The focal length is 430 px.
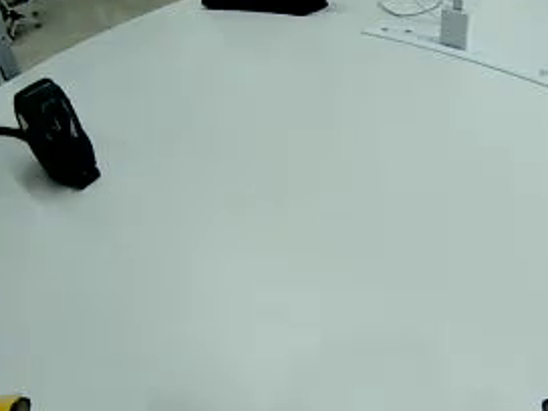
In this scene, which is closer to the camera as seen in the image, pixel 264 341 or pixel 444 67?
pixel 264 341

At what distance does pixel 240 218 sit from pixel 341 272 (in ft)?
0.28

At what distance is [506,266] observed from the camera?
0.25 meters

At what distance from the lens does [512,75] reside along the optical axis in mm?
446

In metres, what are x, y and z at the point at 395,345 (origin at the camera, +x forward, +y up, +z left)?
(0.219, -0.076, -0.066)

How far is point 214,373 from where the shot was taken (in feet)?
0.71

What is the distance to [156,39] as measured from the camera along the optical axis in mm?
631

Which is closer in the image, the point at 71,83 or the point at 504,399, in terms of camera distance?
the point at 504,399

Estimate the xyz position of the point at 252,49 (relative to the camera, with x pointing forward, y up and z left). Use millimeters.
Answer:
(547, 209, 28)

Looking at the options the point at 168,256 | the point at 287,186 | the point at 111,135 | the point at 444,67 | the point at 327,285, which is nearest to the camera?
the point at 327,285

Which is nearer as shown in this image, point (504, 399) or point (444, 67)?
point (504, 399)

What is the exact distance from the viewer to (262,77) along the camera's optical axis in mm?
475

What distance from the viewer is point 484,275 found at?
0.805 ft

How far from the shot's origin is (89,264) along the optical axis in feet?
0.94

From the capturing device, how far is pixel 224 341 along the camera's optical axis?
0.23m

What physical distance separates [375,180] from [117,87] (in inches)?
13.91

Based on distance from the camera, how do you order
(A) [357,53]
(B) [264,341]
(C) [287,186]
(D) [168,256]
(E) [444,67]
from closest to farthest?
(B) [264,341], (D) [168,256], (C) [287,186], (E) [444,67], (A) [357,53]

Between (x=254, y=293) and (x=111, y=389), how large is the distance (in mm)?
103

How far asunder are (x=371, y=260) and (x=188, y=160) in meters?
0.18

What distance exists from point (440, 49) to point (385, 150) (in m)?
0.25

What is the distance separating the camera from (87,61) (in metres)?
0.60

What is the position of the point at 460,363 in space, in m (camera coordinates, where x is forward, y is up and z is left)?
(0.204, -0.085, -0.100)

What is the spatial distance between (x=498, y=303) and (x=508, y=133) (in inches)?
7.79
